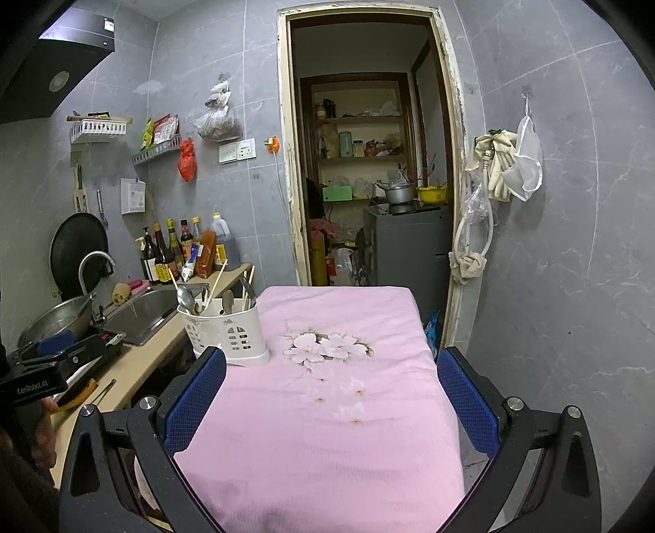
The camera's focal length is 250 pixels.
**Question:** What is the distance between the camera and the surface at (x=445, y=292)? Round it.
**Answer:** Approx. 1.18 m.

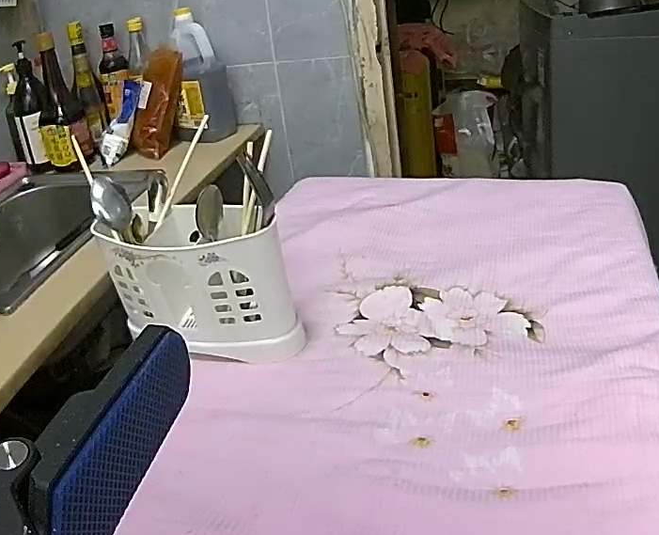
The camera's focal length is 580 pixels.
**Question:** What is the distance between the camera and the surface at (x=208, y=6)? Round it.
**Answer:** Approx. 1.01 m.

